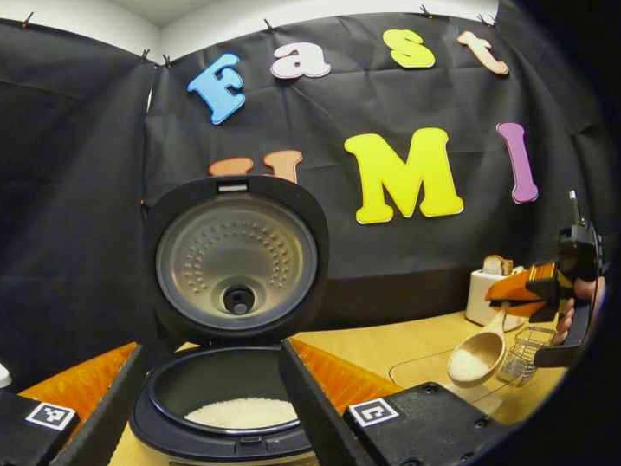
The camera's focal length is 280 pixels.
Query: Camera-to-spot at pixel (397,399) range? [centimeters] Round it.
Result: Estimated at 8 centimeters.
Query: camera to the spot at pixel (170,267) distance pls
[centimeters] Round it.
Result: It's 30 centimeters away.
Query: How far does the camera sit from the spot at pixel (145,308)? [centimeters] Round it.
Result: About 84 centimeters from the camera.
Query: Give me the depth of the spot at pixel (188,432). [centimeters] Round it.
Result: Maybe 14 centimeters.
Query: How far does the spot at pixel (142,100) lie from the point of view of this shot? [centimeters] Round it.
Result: 91 centimeters.
